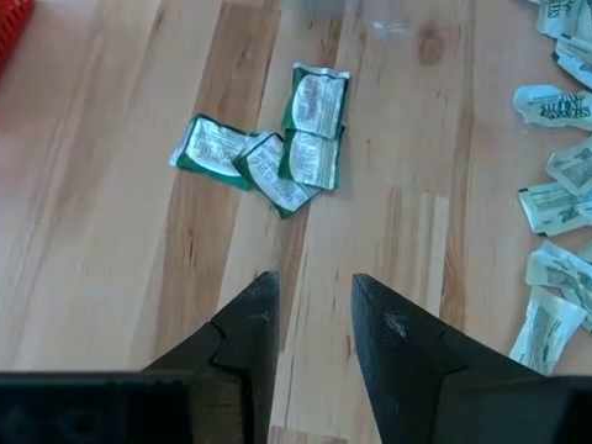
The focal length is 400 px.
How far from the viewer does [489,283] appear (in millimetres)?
246

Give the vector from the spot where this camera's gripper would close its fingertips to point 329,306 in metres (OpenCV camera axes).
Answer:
(0.013, 0.030, 0.128)

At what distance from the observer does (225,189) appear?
0.827ft

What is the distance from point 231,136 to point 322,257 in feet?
0.316

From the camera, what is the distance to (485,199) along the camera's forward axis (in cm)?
25.9

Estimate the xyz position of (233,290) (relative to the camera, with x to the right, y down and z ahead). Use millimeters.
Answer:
(-37, 41, 237)

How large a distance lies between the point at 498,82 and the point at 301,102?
0.140 metres

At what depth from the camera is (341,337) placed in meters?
0.234

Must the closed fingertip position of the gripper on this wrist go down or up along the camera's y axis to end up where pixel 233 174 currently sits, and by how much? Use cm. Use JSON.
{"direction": "up", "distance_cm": 5.0}

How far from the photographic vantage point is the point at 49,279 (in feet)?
0.765

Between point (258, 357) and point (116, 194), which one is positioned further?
point (116, 194)

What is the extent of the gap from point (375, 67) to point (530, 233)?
0.491 feet

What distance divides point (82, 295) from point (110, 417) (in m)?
0.227

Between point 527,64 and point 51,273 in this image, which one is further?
point 527,64

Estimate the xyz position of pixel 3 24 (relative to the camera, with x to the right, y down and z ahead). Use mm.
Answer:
(-189, -128, 251)

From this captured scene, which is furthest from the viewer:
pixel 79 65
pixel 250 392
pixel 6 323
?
pixel 79 65

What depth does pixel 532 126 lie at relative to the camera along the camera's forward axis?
0.273 meters

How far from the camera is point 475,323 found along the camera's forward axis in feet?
0.785

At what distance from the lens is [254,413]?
6.5cm

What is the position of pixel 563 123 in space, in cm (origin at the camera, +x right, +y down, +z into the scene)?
(17.7, -6.5, 26.9)

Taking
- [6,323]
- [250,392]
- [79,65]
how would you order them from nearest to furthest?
1. [250,392]
2. [6,323]
3. [79,65]

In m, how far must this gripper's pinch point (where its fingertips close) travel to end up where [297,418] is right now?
0.144

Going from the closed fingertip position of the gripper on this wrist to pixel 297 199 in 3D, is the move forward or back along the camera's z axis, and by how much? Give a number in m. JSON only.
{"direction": "forward", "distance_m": 0.139}

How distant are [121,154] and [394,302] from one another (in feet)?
0.728

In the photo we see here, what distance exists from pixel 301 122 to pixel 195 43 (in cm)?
9.7

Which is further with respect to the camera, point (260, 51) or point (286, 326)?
point (260, 51)

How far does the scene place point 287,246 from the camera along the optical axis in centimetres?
24.5
